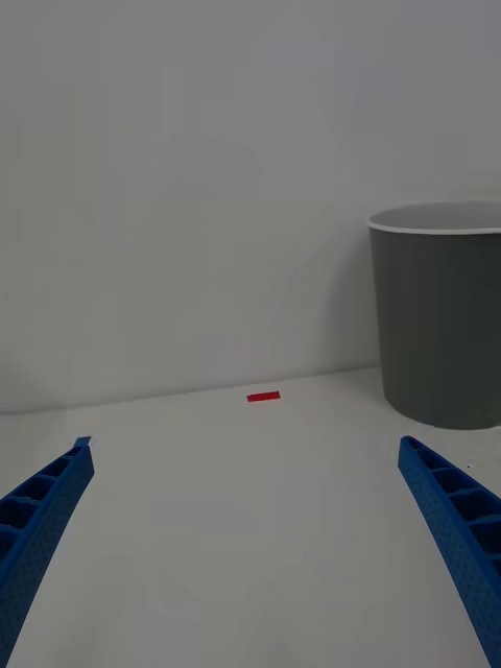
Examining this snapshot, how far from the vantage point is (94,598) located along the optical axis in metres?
0.315

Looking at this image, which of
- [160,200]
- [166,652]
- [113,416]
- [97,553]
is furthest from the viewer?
[113,416]

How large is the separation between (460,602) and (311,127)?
1.584ft

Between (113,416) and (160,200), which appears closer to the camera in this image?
(160,200)

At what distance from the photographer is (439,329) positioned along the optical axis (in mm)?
424

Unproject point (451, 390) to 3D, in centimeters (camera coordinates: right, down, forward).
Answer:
(22.3, 6.0, 45.0)

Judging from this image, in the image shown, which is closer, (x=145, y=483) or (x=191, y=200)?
(x=145, y=483)

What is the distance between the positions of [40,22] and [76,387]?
0.433 meters

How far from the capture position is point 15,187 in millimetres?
474

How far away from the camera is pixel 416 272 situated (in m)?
0.408

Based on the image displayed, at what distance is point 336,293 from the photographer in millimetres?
572

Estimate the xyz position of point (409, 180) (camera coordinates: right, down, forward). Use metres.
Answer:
(0.204, -0.199, 0.519)

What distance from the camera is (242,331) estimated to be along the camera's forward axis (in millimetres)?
581

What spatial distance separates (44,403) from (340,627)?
1.610 feet

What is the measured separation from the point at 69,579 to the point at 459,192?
60.6cm

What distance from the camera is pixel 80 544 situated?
1.200 ft

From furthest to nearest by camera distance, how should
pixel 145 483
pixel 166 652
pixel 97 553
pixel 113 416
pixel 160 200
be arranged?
1. pixel 113 416
2. pixel 160 200
3. pixel 145 483
4. pixel 97 553
5. pixel 166 652

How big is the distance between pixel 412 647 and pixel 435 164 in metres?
0.505

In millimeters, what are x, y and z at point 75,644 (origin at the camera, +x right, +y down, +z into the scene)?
(-121, 214, 283)

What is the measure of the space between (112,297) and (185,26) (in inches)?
12.59

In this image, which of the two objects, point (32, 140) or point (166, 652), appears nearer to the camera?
point (166, 652)

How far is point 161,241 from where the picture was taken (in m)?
0.518

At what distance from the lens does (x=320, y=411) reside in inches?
20.89
